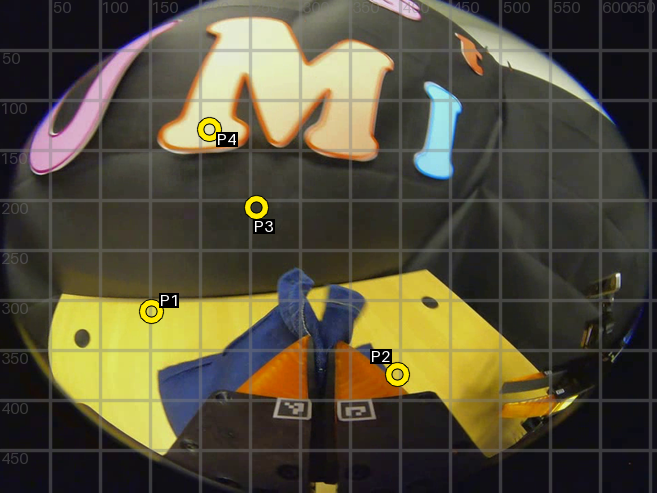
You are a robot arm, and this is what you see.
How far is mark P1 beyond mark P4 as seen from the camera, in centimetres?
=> 11.3 centimetres.
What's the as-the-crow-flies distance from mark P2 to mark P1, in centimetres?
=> 52.7 centimetres.
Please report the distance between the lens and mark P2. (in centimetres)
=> 33.3 centimetres.
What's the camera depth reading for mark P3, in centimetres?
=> 33.6 centimetres.
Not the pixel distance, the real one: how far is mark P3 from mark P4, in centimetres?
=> 16.1 centimetres.
